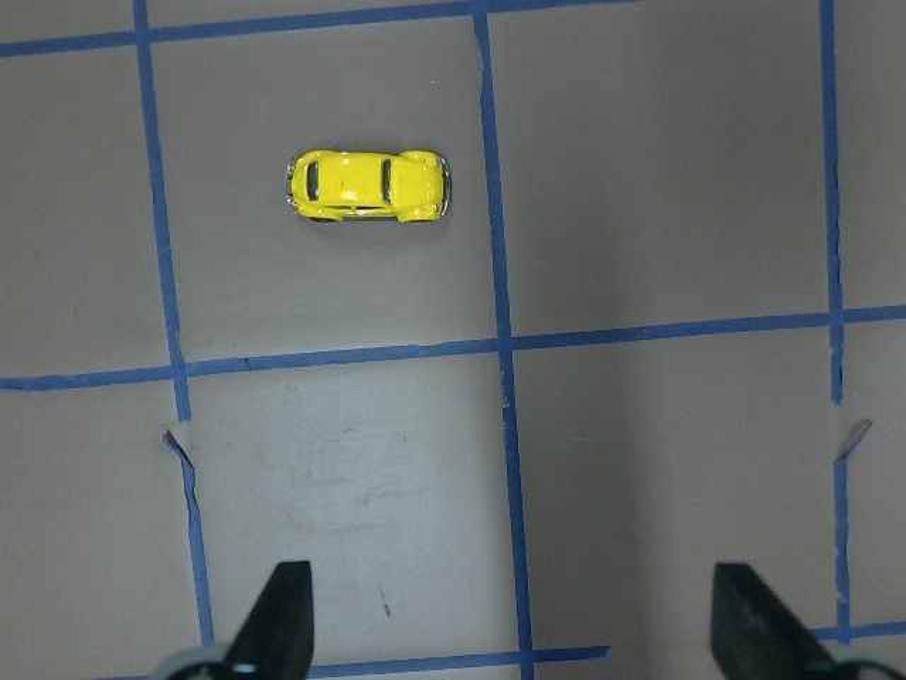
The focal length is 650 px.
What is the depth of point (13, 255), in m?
0.478
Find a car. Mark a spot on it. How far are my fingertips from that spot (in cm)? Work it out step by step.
Where the fingertips would meet: pixel (507, 577), depth: about 16.0 cm
Car: pixel (368, 187), depth: about 44.6 cm
Forward = object depth - fingertip depth = 44.6 - 16.0 = 28.6 cm
Right of the fingertips: about -7.3 cm
Down from the fingertips: about -16.1 cm
Total distance = sqrt(forward^2 + right^2 + down^2) = sqrt(28.6^2 + (-7.3)^2 + (-16.1)^2) = 33.6 cm
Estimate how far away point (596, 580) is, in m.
0.495
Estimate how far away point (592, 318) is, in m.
0.478
